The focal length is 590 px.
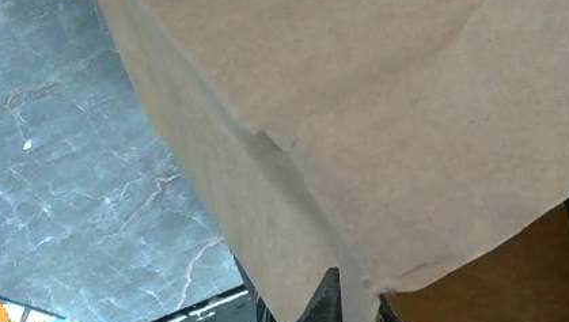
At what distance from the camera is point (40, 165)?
1.210ft

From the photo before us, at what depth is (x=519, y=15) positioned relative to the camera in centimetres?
14.0

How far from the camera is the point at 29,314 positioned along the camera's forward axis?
15.88 inches

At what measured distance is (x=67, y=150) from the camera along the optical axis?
37.1 cm

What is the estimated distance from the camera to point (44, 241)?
39.0cm

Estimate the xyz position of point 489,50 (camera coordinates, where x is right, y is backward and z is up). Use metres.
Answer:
(0.048, -0.135, 0.026)

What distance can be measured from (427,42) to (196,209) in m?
0.307

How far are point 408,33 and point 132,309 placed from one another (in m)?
0.356

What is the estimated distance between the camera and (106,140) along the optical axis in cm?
37.8

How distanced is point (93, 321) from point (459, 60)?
0.370 meters

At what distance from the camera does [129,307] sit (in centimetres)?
43.5

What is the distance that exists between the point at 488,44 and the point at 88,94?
10.98 inches

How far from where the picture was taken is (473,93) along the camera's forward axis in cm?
12.8

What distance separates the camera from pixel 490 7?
14.3 centimetres

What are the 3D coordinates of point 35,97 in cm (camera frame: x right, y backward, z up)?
(-13.8, -35.3, 3.5)

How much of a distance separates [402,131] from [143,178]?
11.72 inches

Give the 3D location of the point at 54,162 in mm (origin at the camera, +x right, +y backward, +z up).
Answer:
(-136, -372, -2)

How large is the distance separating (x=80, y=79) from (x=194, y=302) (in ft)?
0.623
